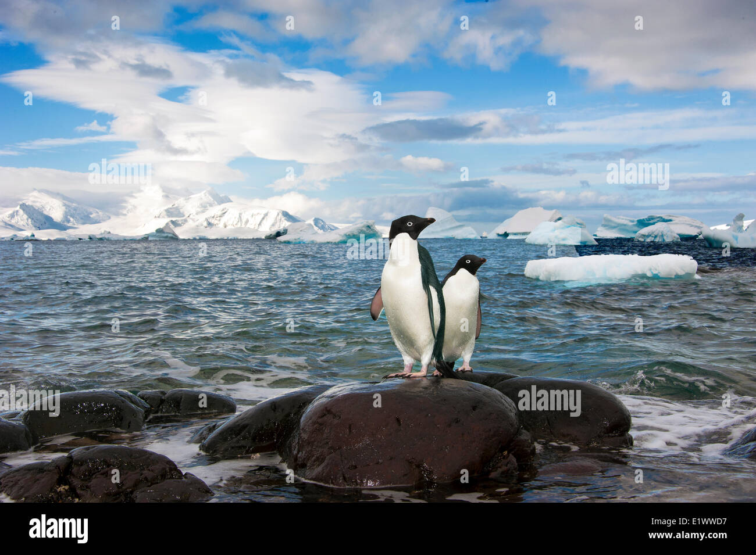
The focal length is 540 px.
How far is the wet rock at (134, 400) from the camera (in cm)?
621.5
